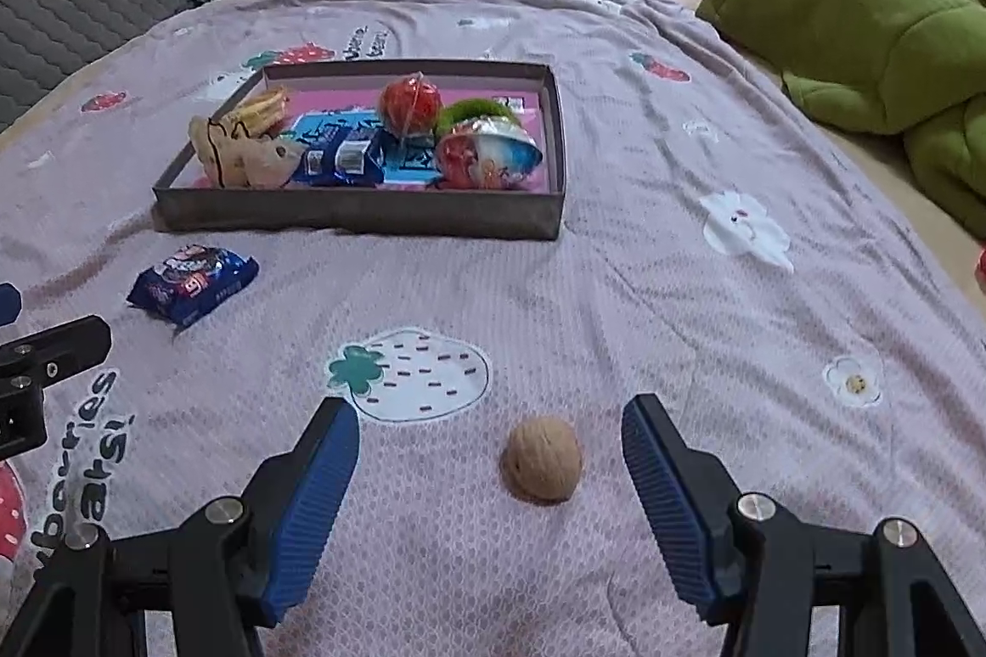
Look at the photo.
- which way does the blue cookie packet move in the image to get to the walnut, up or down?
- down
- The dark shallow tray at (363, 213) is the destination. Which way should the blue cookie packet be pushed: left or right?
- right
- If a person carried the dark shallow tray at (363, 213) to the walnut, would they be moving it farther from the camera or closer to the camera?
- closer
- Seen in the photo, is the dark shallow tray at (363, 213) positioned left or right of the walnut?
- left
